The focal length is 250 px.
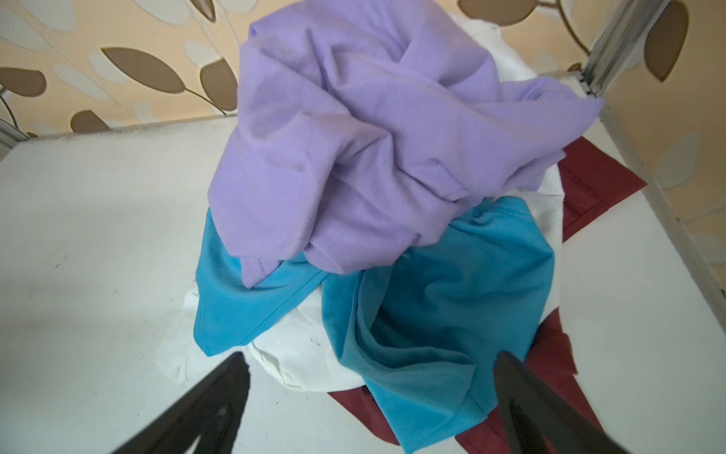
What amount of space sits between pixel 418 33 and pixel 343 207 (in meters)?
0.118

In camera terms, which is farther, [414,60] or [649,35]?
[649,35]

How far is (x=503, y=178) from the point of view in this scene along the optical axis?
137mm

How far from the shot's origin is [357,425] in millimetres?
229

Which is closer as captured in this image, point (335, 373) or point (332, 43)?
point (332, 43)

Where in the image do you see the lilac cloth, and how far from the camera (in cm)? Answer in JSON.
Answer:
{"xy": [373, 137], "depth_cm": 12.4}

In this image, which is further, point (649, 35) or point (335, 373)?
point (649, 35)

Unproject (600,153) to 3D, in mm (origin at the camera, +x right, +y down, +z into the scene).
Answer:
(286, -79, 319)

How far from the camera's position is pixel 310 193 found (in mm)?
124

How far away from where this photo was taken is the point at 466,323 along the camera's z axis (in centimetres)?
15.4

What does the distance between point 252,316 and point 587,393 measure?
291 mm

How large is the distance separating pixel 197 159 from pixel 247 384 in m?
0.461

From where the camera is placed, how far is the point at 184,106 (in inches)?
20.14

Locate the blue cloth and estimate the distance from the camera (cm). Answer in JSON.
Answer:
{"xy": [452, 299], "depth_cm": 16.5}

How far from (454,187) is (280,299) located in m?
0.155

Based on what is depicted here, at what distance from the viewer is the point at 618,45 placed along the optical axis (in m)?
0.377

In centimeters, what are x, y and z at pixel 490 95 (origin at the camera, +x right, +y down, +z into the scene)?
(8.4, -8.3, 18.0)

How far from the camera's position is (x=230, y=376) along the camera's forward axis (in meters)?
0.083

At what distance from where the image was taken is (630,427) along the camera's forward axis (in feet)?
0.659
